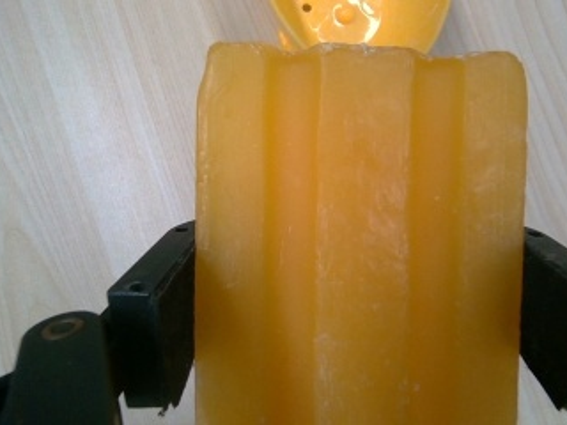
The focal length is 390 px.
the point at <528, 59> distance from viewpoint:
0.189 m
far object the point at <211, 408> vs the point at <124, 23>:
the point at <124, 23>
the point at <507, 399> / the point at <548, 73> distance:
0.184 m
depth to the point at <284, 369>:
0.076 m
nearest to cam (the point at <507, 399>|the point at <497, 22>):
the point at <507, 399>
